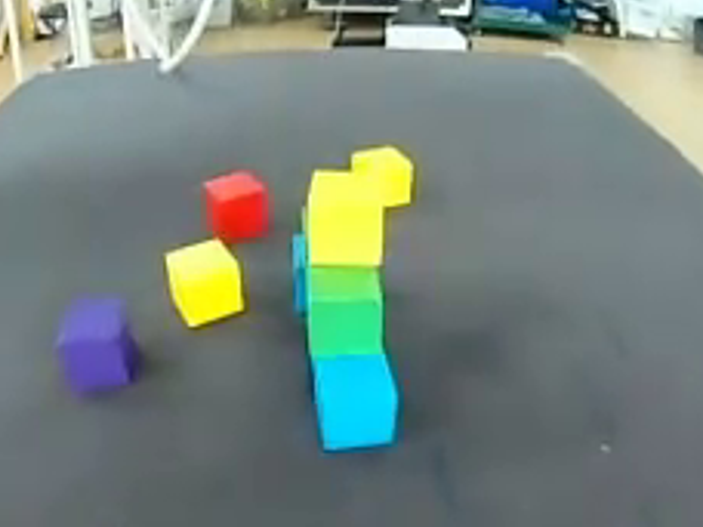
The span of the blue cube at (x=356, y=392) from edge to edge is 32 mm.
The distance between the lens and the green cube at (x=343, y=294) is 261 mm.
